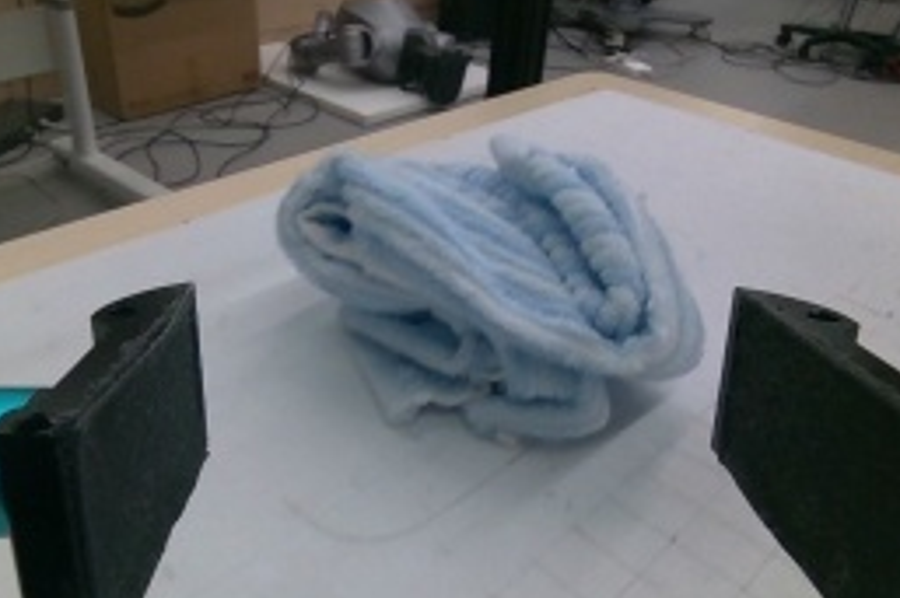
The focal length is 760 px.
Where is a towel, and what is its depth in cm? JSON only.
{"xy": [509, 299], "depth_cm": 26.3}
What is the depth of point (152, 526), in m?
0.084
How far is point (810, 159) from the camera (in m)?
0.521
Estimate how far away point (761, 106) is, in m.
2.754
